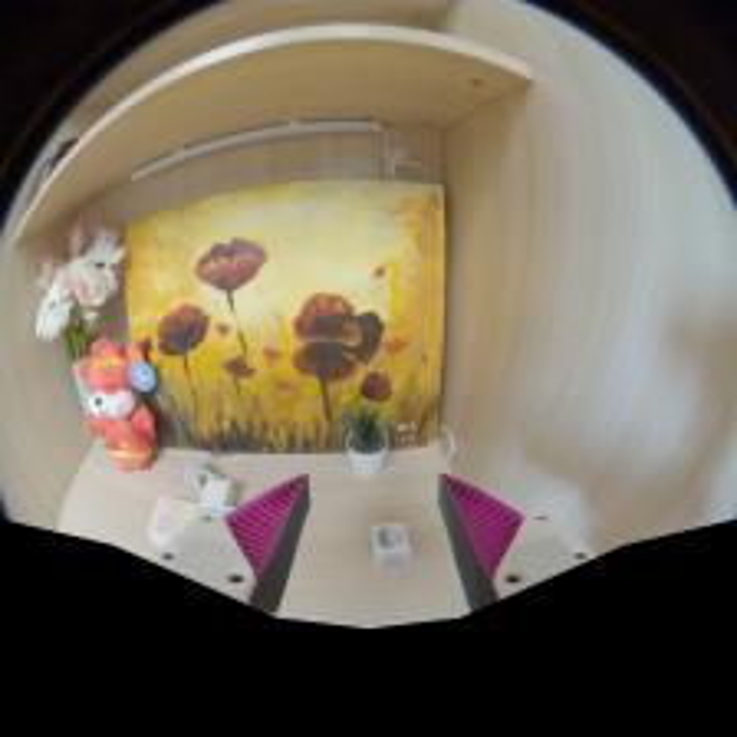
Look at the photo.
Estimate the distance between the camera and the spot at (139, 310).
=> 13.3 inches.
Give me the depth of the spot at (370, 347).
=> 15.3 inches.
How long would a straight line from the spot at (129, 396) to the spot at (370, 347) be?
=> 15.4 inches.
